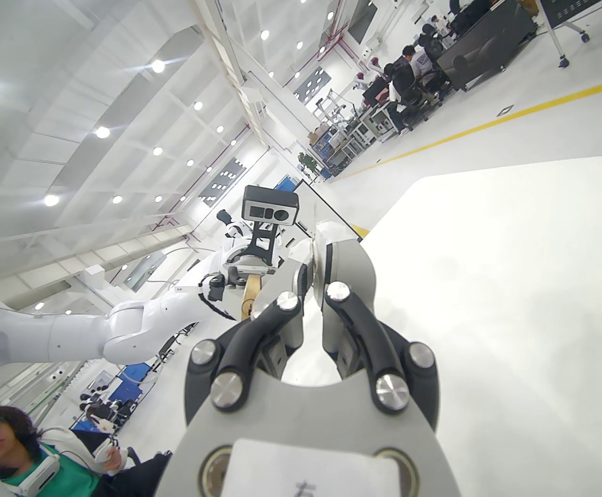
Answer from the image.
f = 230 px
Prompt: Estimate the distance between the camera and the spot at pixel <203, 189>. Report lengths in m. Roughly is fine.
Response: 6.5

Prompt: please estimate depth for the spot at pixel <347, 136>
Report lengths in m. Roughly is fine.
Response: 6.3

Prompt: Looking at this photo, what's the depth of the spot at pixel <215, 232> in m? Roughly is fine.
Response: 6.3

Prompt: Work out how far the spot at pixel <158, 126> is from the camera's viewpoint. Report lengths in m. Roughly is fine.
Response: 4.2

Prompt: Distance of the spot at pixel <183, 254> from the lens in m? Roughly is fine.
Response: 5.9

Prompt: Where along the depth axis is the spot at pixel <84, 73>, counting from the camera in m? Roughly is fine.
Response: 2.4

